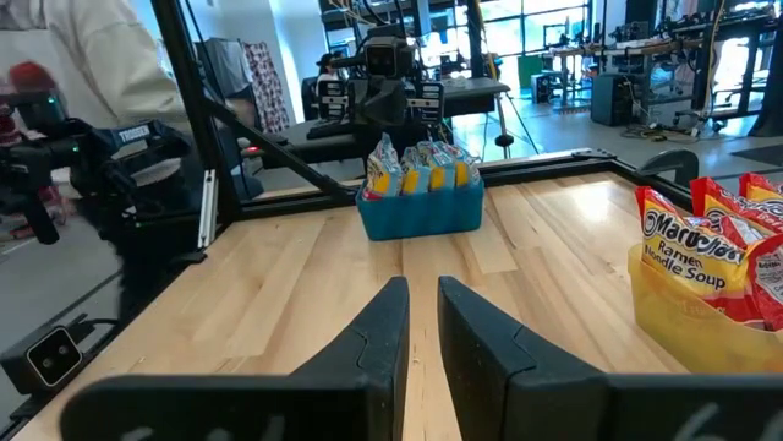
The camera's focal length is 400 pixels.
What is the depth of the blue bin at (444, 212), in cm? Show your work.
Actual size: about 17.1 cm
Opposite edges: (361, 216), (482, 207)
Apparent size = sqrt((482 - 361)^2 + (216 - 207)^2) = 121 px
Distance = focal length * actual size / apparent size = 400 * 17.1 / 121 = 56.5 cm
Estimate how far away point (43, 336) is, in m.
0.370
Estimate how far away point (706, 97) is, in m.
3.850
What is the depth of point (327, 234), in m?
0.645
